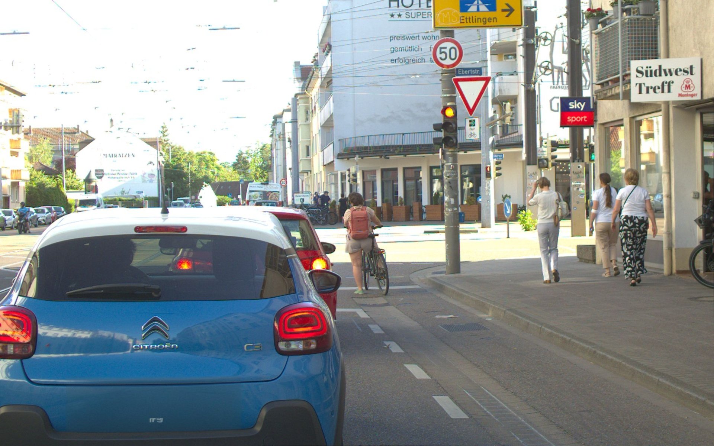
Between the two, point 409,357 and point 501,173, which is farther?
point 501,173

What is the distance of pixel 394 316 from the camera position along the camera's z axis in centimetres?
1746

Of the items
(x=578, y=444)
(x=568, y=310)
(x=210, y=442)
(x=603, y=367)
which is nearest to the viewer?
(x=210, y=442)

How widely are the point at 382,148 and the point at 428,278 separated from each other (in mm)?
45790

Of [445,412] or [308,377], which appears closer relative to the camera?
[308,377]

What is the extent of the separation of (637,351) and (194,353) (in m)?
6.94

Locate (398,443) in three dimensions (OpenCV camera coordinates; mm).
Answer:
(282, 1439, 8210)

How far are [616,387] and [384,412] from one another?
2.14 metres

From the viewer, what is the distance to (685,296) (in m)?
16.8

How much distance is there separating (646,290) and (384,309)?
12.5ft

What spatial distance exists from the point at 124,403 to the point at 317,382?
2.75 ft

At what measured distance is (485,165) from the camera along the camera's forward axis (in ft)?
226

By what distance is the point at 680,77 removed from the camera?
59.7ft

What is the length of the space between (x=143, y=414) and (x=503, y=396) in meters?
5.30

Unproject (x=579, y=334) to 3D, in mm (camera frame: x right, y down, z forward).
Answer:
(2312, 1188, 13092)

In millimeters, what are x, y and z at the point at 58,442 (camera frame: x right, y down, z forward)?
(-1241, 934, 5340)

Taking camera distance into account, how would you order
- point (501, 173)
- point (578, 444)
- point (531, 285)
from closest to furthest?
point (578, 444) → point (531, 285) → point (501, 173)

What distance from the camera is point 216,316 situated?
5533 millimetres

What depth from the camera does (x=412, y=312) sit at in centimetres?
1810

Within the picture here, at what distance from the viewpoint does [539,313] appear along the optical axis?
1548cm

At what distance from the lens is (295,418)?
17.9ft

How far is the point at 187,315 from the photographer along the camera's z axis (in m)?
5.50

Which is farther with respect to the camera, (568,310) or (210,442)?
(568,310)
